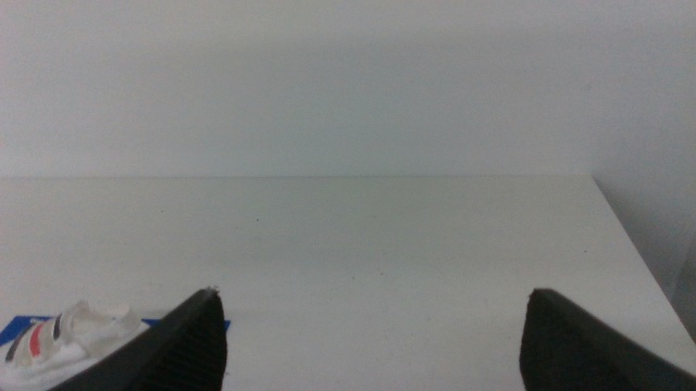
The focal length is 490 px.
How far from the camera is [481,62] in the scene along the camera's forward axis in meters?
0.575

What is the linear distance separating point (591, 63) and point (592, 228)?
0.623 ft

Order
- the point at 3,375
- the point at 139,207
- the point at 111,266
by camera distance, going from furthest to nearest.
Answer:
the point at 139,207, the point at 111,266, the point at 3,375

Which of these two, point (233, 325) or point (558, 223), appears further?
point (558, 223)

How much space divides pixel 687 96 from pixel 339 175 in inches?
16.74

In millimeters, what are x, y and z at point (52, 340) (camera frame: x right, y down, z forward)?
(-231, 114, 386)

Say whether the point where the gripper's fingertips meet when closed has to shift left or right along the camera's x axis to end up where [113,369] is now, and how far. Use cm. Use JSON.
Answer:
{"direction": "left", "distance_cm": 4.4}

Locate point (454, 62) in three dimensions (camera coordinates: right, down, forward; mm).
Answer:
(124, -155, 577)

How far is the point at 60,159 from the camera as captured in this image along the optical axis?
69.2 cm

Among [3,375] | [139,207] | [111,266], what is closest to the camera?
[3,375]

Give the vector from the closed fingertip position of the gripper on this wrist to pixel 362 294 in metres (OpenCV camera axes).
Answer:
(0.007, 0.060, 0.330)

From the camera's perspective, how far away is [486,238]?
1.697 feet

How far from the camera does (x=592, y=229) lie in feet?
1.725

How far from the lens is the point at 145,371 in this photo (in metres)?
0.078

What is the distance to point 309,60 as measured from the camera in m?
0.592

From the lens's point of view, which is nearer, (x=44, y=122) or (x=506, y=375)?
(x=506, y=375)

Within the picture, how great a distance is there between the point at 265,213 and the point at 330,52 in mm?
206

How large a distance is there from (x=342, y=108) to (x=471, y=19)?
7.18 inches

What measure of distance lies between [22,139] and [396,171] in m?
0.518

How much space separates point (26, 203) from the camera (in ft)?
1.995

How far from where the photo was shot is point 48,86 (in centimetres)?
64.1

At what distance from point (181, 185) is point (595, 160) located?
0.530 metres

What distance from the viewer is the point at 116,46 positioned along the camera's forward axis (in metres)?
0.605

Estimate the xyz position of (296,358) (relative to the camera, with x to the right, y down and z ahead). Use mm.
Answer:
(-41, 129, 387)

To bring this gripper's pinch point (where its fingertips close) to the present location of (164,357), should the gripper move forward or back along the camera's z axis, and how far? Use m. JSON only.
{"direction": "back", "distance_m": 0.035}

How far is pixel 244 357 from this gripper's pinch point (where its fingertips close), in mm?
301

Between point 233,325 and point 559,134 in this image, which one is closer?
point 233,325
